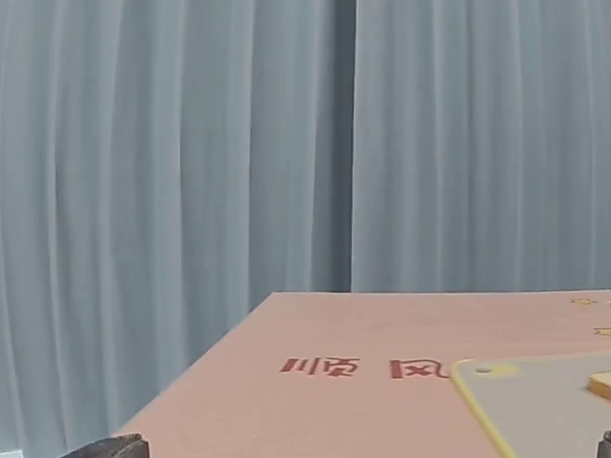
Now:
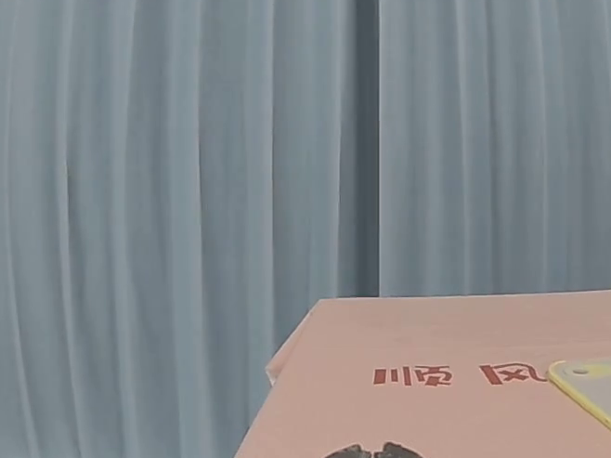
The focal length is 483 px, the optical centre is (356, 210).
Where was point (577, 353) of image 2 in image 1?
[492, 353]
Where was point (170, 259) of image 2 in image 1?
[152, 252]
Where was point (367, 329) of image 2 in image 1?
[302, 321]
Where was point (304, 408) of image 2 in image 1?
[205, 390]
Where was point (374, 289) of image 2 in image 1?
[345, 285]
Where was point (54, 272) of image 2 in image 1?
[42, 263]
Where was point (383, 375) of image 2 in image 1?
[292, 365]
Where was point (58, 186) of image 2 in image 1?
[47, 179]
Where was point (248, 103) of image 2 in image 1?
[228, 101]
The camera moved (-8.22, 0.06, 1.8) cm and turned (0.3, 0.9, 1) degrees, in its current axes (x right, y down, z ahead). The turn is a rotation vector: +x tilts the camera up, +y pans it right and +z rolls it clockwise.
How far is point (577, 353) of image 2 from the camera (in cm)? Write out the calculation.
Match in image 1: (492, 353)
Lens distortion: too large to triangulate
Depth by eye ≈ 41.5 cm
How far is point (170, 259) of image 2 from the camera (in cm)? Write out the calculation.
Match in image 1: (152, 252)
Lens distortion: too large to triangulate
Depth by eye ≈ 123.5 cm
